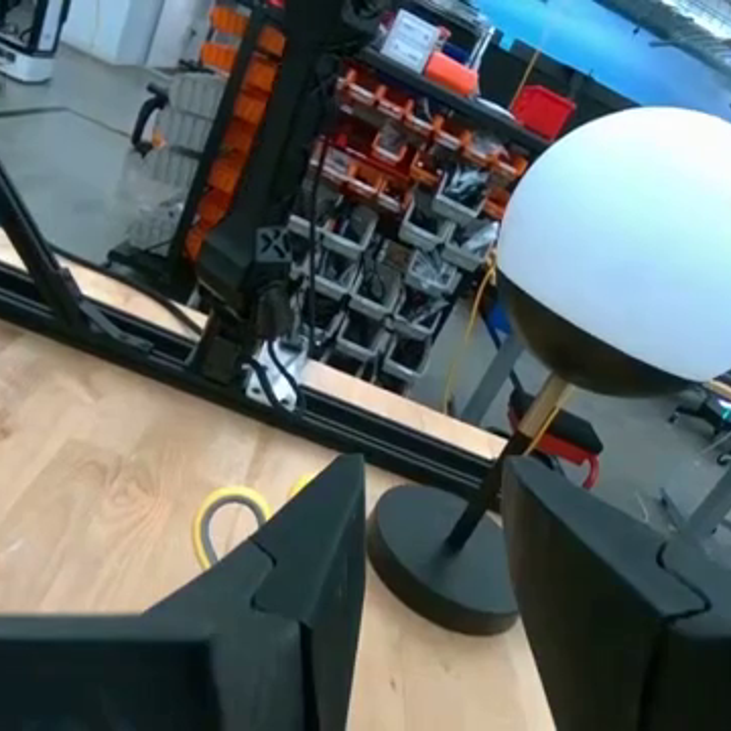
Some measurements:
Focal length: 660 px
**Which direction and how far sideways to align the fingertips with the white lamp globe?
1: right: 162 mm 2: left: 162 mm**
1

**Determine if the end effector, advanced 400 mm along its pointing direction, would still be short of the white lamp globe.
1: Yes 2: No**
2

